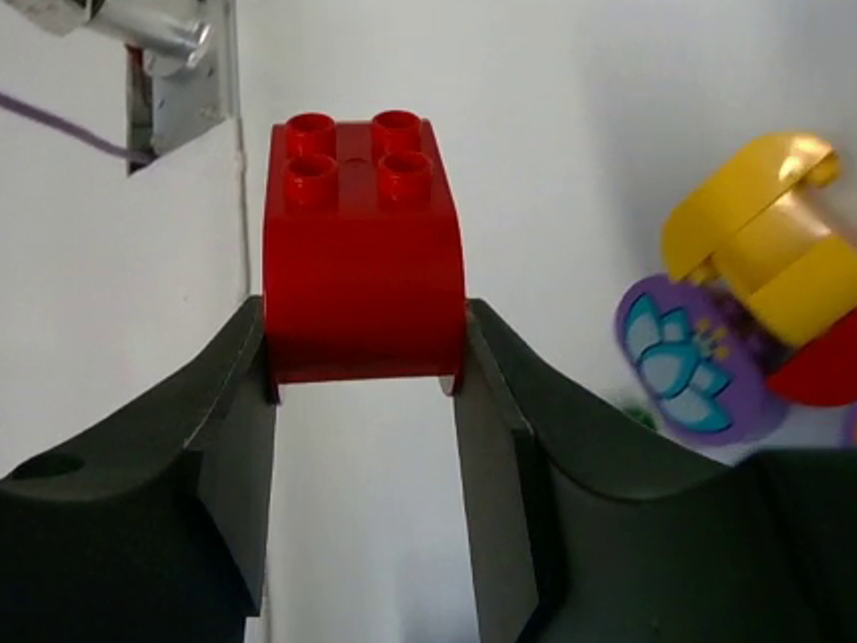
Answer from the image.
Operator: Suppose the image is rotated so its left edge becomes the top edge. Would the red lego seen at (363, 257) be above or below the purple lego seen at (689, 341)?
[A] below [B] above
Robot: [B] above
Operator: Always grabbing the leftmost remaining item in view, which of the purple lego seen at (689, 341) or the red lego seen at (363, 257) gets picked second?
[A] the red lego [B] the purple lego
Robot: [B] the purple lego
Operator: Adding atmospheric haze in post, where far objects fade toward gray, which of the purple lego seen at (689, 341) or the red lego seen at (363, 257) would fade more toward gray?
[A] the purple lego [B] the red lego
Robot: [A] the purple lego
